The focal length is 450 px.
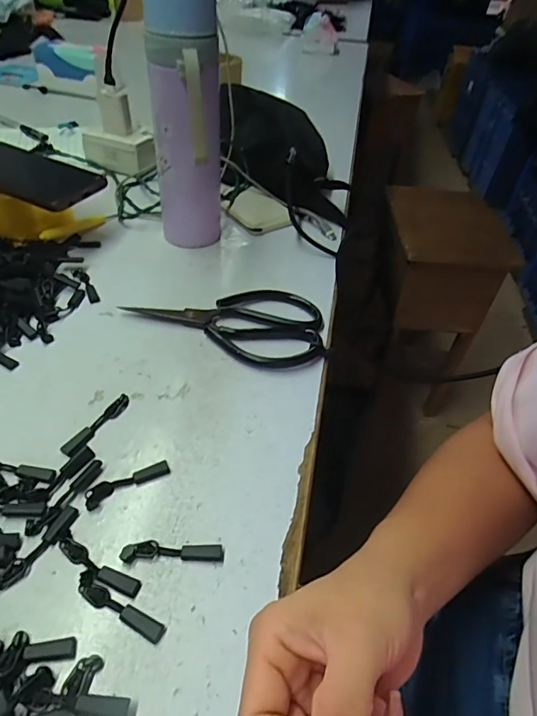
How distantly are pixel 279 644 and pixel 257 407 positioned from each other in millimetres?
177

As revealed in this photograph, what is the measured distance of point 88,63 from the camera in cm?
76.5

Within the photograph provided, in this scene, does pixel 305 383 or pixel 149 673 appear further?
pixel 305 383

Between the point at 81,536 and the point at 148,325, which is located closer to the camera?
the point at 81,536

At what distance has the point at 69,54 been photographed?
2.542 feet

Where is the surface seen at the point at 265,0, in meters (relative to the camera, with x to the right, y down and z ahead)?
(-0.010, -1.122, 1.426)

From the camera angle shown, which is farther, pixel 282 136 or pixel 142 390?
pixel 282 136

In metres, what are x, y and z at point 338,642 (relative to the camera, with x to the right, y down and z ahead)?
(0.029, 0.115, 0.184)

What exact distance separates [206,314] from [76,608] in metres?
0.248

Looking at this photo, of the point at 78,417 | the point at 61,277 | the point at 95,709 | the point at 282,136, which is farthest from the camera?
the point at 282,136

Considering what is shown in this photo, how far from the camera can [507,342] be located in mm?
1724

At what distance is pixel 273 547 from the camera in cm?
27.6

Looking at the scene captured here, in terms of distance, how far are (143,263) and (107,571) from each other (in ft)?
0.999

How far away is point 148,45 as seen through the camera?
37.5cm

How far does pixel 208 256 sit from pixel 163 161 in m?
0.104

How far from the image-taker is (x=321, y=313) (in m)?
0.431

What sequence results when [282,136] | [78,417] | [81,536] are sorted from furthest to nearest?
[282,136] > [78,417] > [81,536]

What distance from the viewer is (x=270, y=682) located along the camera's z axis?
0.623 feet

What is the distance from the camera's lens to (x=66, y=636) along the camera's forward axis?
0.772 ft

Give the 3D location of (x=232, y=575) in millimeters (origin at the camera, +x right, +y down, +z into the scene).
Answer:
(-21, 126, 263)

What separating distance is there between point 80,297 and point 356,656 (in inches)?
14.58

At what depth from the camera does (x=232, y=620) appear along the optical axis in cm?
24.7

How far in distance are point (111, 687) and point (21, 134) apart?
2.413 ft
